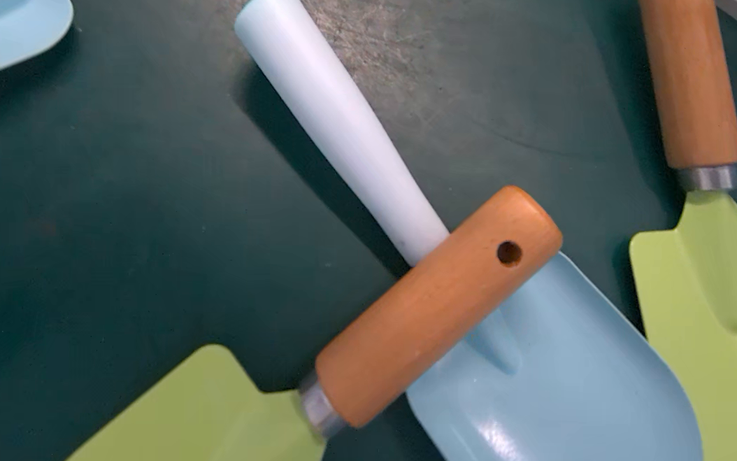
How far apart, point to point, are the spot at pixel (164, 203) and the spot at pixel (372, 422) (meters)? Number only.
0.098
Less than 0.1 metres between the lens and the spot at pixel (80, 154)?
no
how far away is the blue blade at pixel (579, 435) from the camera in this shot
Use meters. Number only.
0.165
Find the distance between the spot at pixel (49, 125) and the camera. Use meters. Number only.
0.158
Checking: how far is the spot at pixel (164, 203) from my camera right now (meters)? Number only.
0.162
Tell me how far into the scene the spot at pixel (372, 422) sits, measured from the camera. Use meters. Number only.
0.166
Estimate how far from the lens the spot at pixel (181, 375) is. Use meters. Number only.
0.148
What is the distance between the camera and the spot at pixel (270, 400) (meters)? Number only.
0.152
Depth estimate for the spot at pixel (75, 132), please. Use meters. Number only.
0.159
